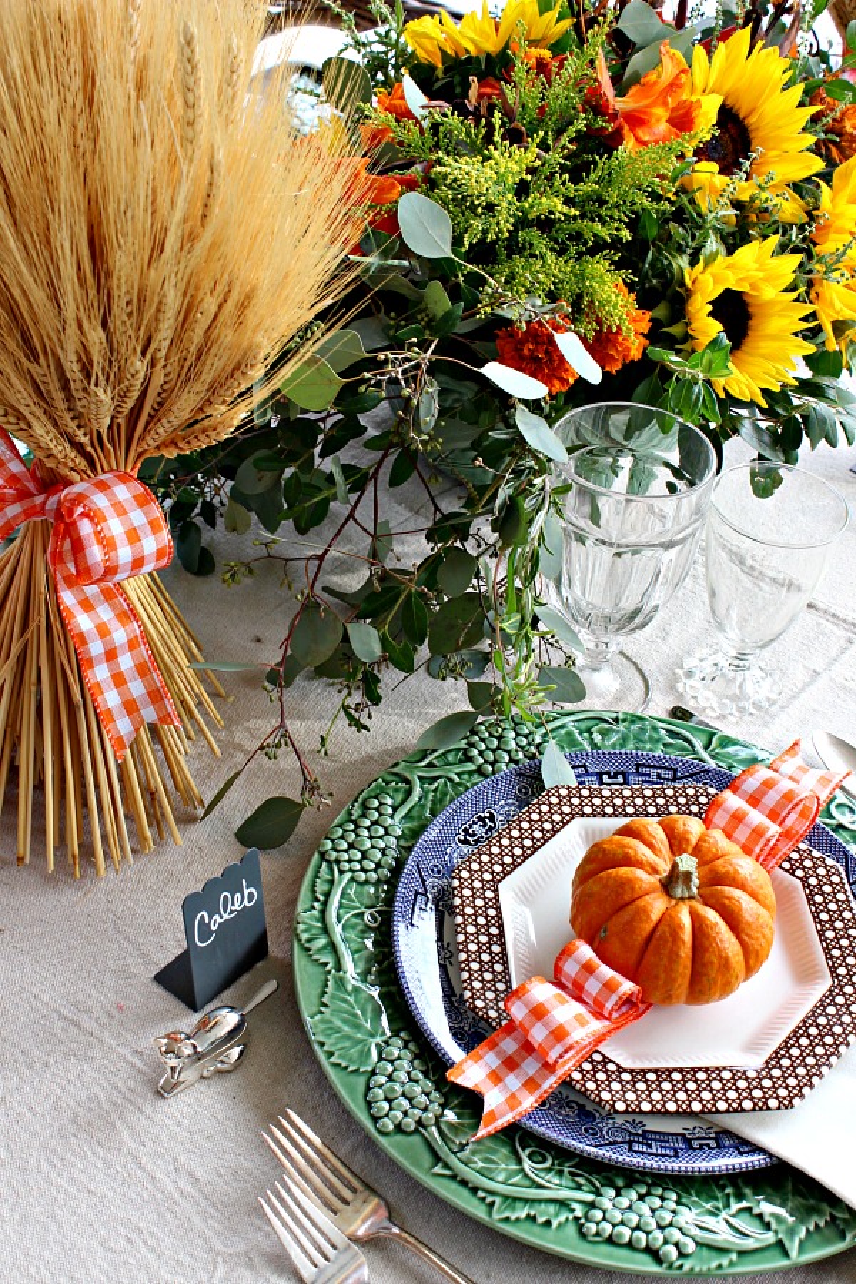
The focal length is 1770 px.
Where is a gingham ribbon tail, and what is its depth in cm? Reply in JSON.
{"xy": [547, 1035], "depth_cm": 78.7}
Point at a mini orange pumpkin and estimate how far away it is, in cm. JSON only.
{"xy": [675, 909], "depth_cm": 81.8}
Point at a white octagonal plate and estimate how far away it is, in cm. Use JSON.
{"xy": [671, 1026], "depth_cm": 82.5}
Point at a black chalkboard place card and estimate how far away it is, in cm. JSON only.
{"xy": [218, 935], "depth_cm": 84.2}
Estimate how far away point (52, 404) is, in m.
0.787
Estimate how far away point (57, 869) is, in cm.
93.3
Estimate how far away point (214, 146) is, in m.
0.738
